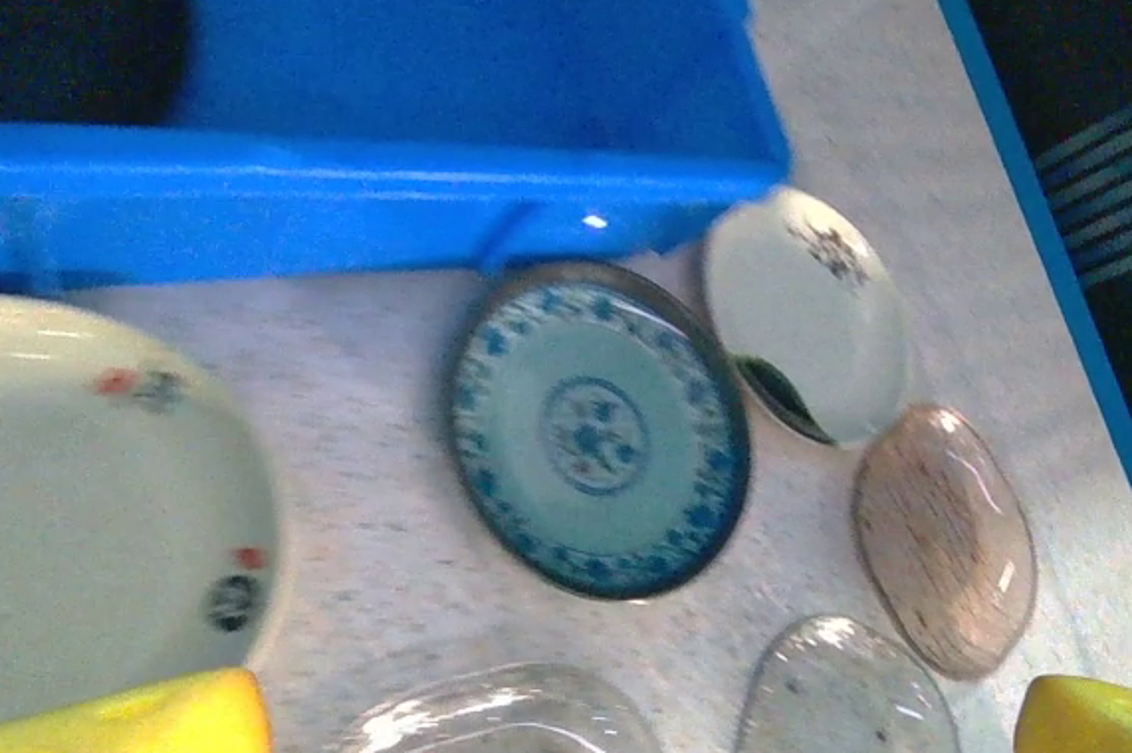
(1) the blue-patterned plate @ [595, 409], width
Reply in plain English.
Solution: Around 14.4cm, I'd say.
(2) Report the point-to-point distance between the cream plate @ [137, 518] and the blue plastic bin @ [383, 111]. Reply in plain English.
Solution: It's about 18.9cm.
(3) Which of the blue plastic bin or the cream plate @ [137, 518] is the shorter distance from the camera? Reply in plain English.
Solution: The cream plate, by the look of it.
